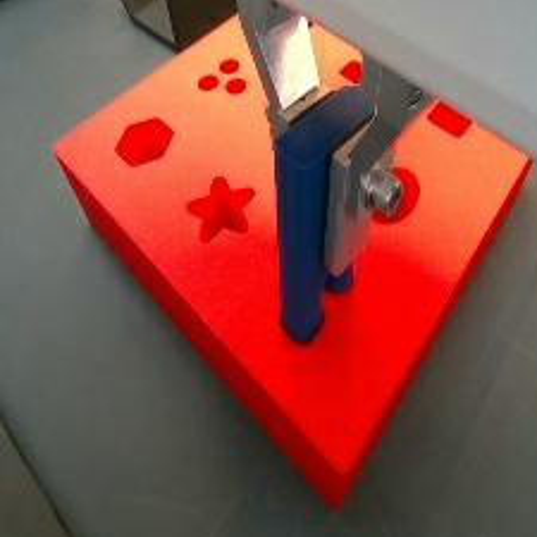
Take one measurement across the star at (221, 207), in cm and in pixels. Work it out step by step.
True size ≈ 3.3 cm
Edges: (193, 215), (250, 199)
Size in the image = √((250 - 193)² + (215 - 199)²) = 59 px
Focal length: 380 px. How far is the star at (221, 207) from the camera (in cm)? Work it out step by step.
Depth = focal length × true size / size in the image = 380 × 3.3 / 59 = 21.3 cm
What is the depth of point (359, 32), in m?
0.073
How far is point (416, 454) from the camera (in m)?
0.194
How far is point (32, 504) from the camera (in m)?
0.173
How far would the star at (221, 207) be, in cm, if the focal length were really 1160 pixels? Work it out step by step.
Depth = focal length × true size / size in the image = 1160 × 3.3 / 59 = 64.9 cm
